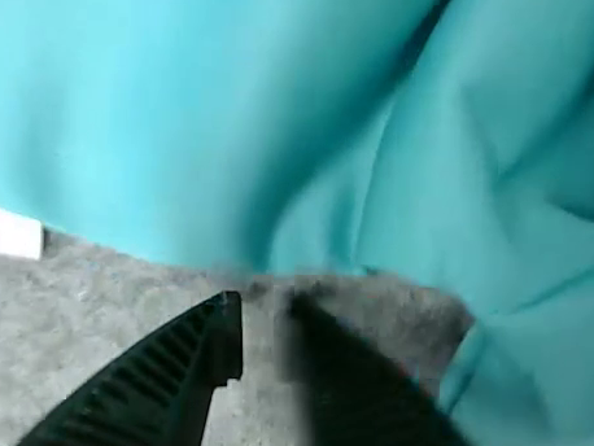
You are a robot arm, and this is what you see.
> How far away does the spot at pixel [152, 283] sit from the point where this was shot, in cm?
The camera is 12.8 cm from the spot at pixel [152, 283].
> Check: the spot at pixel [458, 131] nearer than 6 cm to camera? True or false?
false
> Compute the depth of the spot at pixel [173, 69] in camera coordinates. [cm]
Depth: 11.5 cm.
